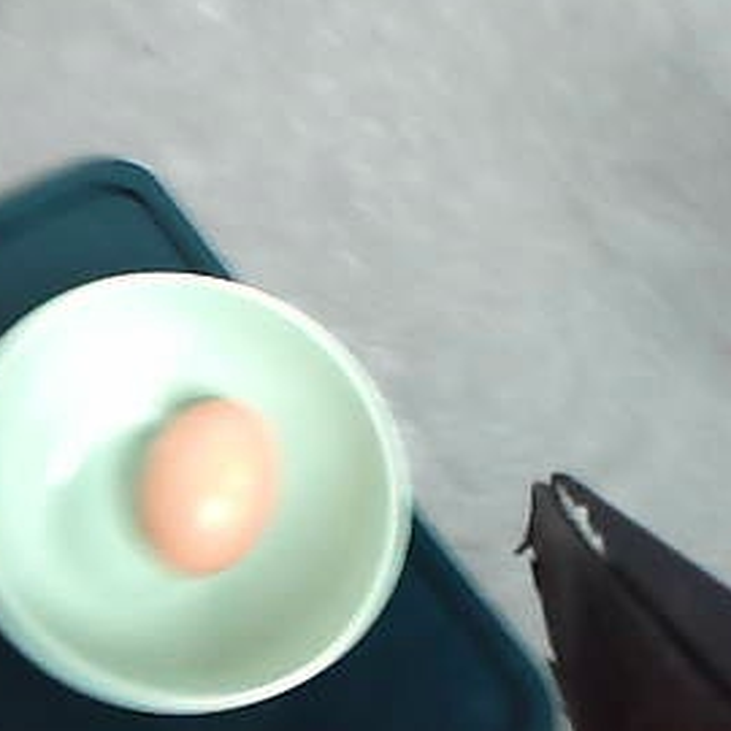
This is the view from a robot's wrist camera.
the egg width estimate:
5 centimeters.
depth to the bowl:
41 centimeters.
